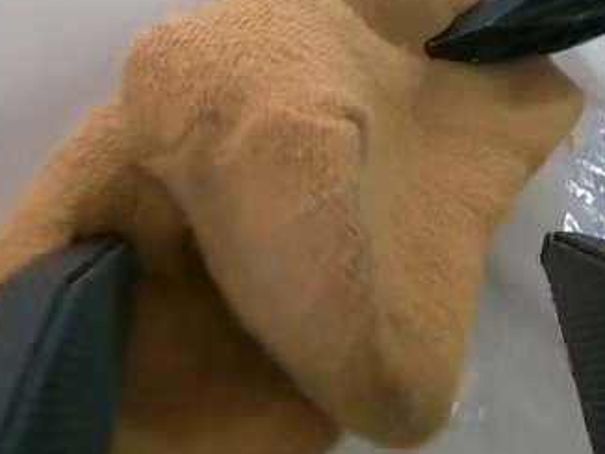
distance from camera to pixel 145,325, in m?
Roughly 0.100 meters from the viewpoint.
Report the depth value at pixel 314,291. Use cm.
Roughly 9.0 centimeters.
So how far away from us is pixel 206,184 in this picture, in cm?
I'd say 9.5 centimeters.
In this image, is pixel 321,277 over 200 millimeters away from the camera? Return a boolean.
False
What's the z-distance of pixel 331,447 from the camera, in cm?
Estimated at 10.3 centimeters.
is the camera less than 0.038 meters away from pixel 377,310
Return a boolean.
False
